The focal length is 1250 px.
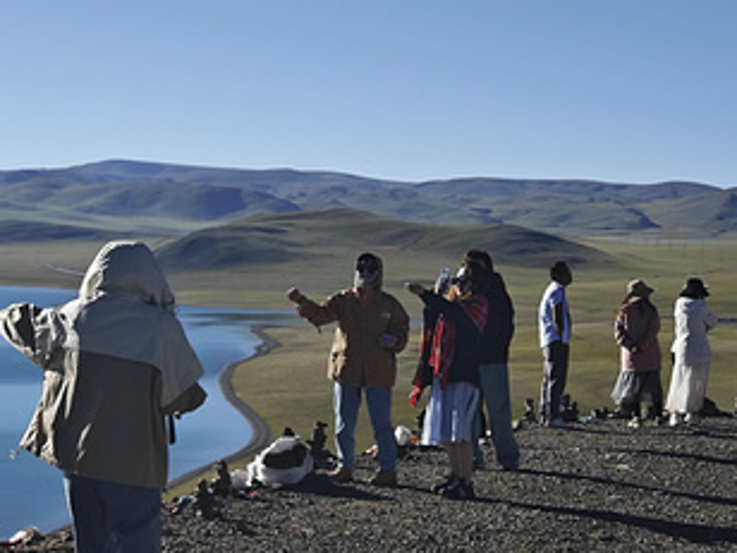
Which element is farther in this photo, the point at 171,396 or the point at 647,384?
the point at 647,384

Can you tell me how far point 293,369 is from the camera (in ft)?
122

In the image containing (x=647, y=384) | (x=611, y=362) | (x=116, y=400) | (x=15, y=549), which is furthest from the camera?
(x=611, y=362)

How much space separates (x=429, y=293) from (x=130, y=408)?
178 inches

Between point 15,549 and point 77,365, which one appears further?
point 15,549

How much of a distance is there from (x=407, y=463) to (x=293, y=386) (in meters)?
20.7

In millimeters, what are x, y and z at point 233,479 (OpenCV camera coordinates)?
(-1184, 1780, 10910)

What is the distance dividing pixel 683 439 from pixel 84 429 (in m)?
10.1

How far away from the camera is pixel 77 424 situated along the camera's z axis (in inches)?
206

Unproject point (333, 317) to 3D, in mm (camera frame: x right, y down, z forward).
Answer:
(-280, 328, 10022)

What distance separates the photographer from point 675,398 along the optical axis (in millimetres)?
15313

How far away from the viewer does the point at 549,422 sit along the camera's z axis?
15.2 m

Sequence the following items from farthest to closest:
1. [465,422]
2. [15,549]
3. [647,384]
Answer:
1. [647,384]
2. [465,422]
3. [15,549]

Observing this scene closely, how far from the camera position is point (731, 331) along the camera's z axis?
48023 mm

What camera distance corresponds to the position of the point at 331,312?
32.9 ft

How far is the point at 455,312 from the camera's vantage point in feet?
32.6

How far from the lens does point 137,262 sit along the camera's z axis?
531 centimetres

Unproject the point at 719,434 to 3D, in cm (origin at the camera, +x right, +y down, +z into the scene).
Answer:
(407, 184, 1460)

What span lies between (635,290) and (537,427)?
2081mm

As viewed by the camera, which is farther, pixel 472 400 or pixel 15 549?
pixel 472 400

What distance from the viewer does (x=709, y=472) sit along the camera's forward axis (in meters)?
11.8

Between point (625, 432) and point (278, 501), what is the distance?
6001 mm

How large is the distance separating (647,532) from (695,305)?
20.5ft
